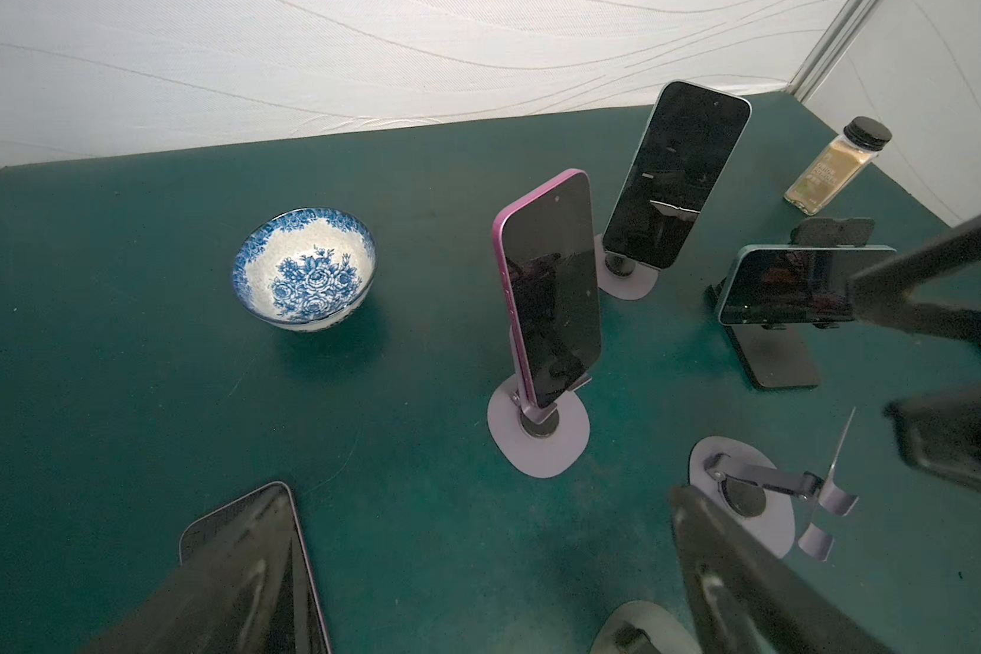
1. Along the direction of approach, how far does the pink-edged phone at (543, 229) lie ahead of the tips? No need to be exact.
Roughly 15 cm.
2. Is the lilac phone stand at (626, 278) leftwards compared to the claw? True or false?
False.
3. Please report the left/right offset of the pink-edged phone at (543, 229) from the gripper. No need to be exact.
4 cm to the right.
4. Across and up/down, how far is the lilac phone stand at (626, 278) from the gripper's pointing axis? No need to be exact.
17 cm to the right / 10 cm down.
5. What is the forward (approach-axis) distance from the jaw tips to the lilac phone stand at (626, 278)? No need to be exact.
Roughly 33 cm.
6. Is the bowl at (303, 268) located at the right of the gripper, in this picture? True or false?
False.
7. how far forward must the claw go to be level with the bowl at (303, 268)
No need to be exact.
Roughly 29 cm.
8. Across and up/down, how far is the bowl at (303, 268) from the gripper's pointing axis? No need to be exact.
17 cm to the left / 7 cm down.
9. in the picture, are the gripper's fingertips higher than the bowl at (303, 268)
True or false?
False.
